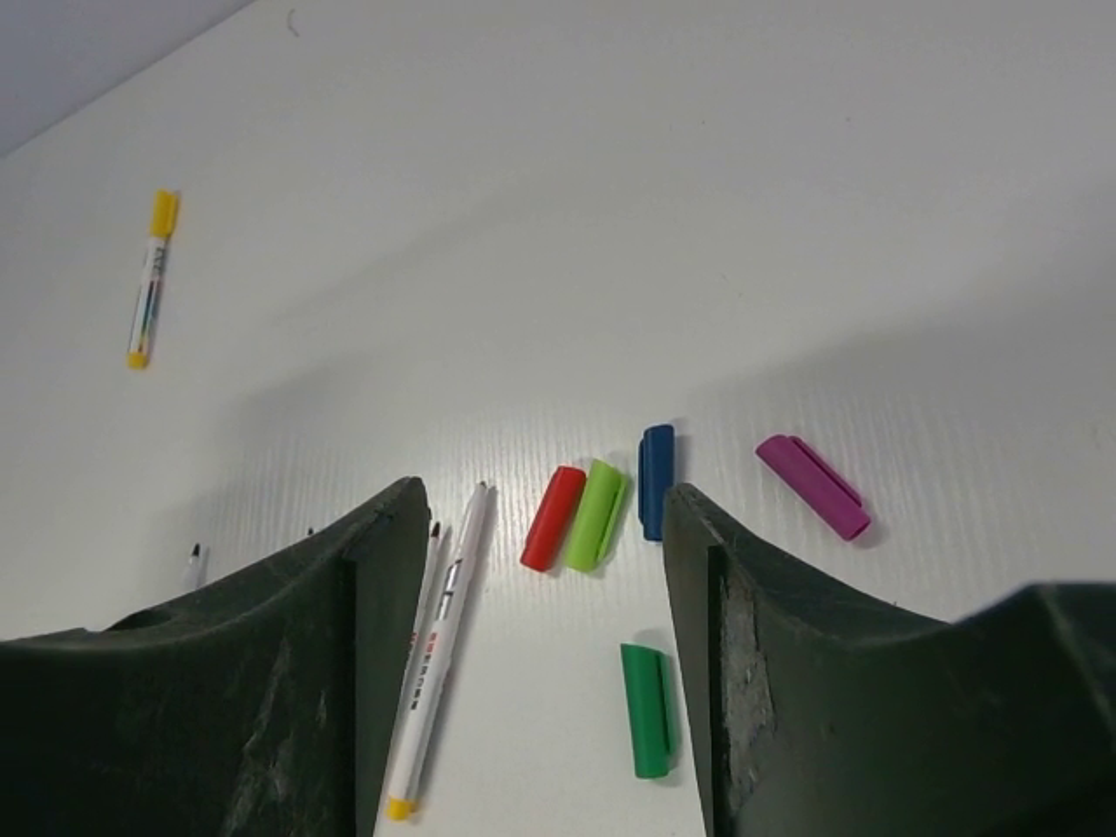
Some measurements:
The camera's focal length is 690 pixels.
Q1. Which way across the photo must the yellow cap at (164, 213) be dragged so that it reaches the dark green cap at (646, 663)? Answer right or left.
A1. right

Q2. So to get the yellow cap at (164, 213) to the dark green cap at (646, 663), are we moving it closer to the camera or farther from the camera?
A2. closer

Q3. width of the dark green cap at (646, 663) less than 30 mm? Write 1 for yes and 0 for no.
A3. 1

Q4. In the image, to move the dark green cap at (646, 663) to the yellow cap at (164, 213), is the direction down or up?
A4. up

